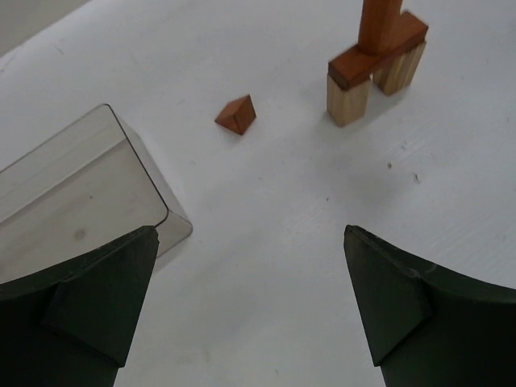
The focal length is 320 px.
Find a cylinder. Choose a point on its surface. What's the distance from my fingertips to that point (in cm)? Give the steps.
Where the fingertips would meet: at (247, 232), depth ≈ 14.9 cm
Cylinder: at (380, 14), depth ≈ 23.7 cm
Forward = object depth - fingertip depth = 23.7 - 14.9 = 8.8 cm
Right of the fingertips ≈ 9.7 cm
Down from the fingertips ≈ -15.6 cm
Distance = √(forward² + right² + down²) = √(8.8² + 9.7² + (-15.6)²) = 20.4 cm
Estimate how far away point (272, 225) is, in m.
0.317
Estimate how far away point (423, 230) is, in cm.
29.0
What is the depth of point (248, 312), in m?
0.294
